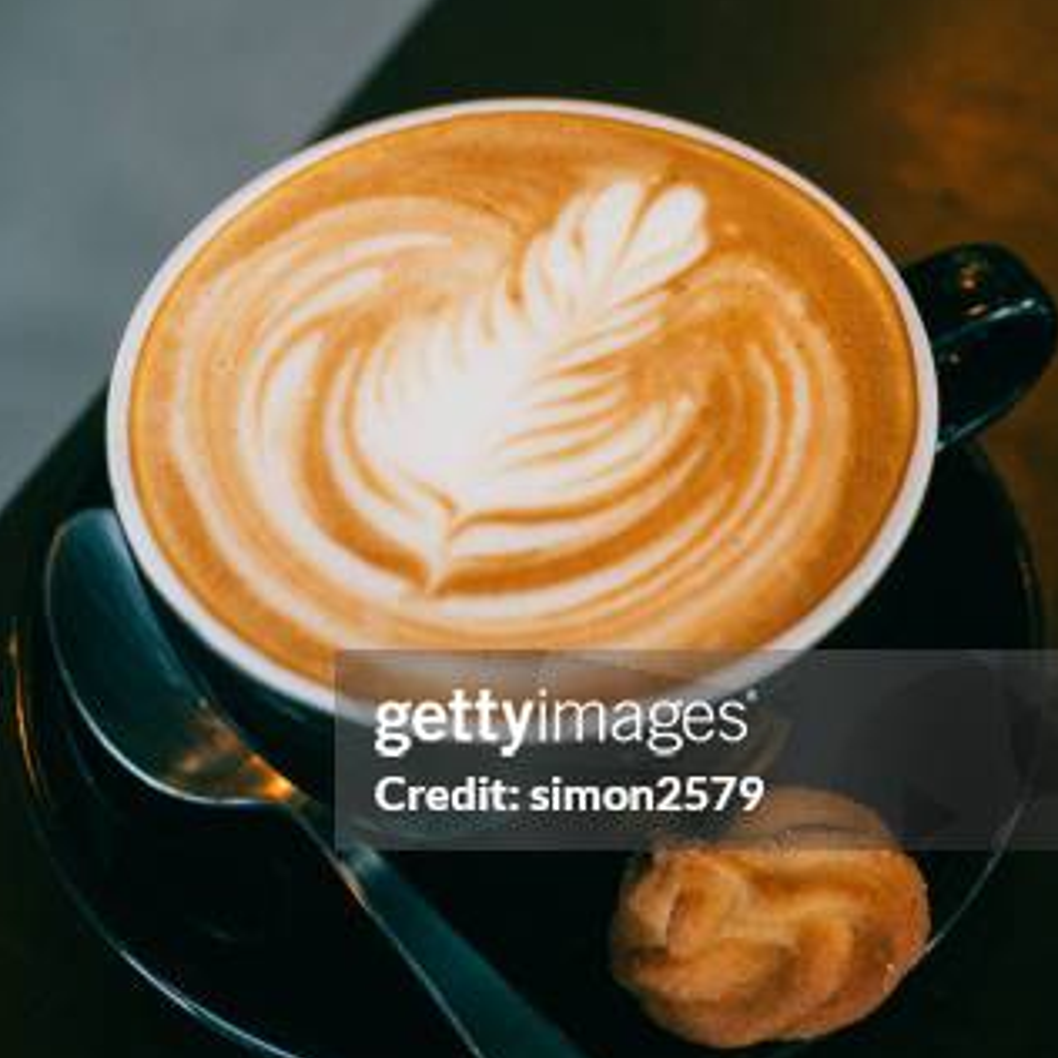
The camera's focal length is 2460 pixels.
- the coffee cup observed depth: 36.2 centimeters
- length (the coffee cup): 13.8 centimeters
